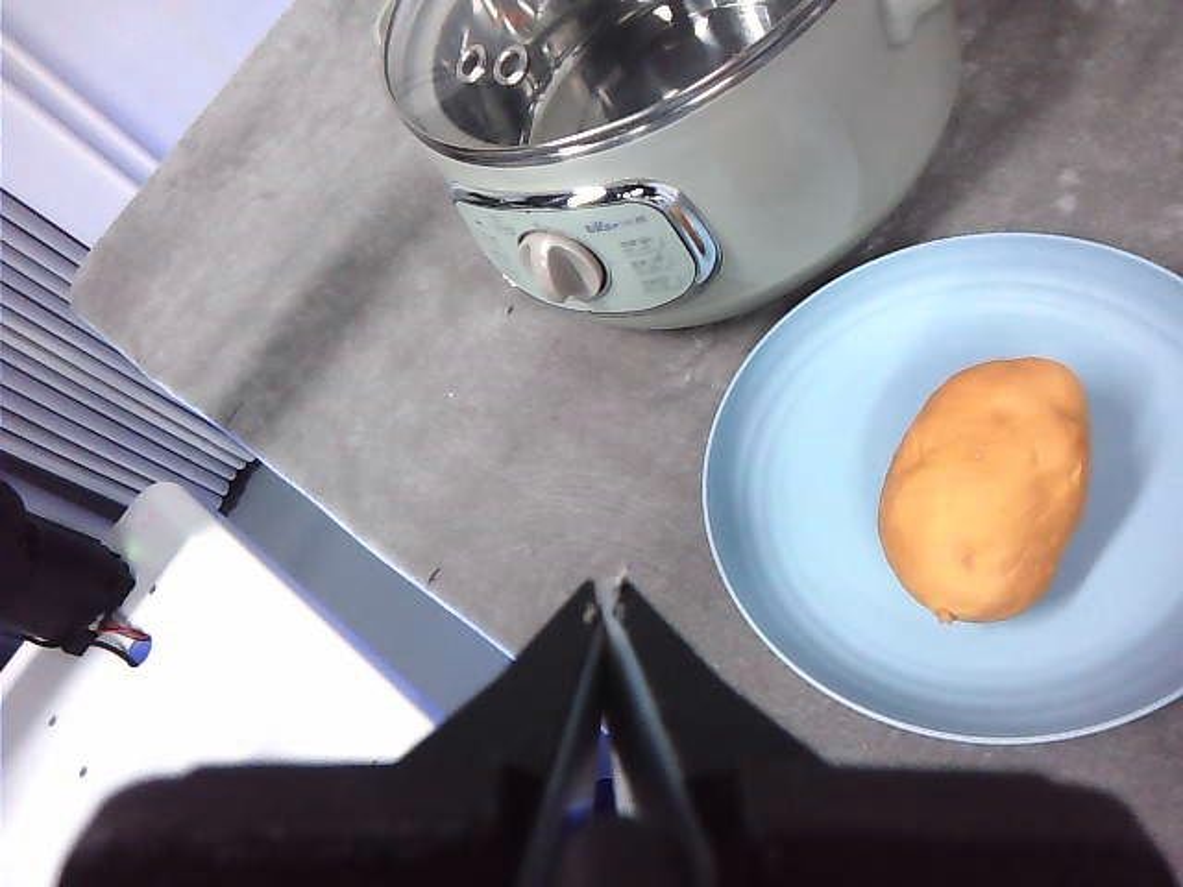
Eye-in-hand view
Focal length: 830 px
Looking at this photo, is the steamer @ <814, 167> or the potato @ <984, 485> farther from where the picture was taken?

steamer

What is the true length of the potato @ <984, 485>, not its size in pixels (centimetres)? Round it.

9

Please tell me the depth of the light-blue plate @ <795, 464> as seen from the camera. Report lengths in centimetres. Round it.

35

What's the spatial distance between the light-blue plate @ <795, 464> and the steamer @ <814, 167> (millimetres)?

120

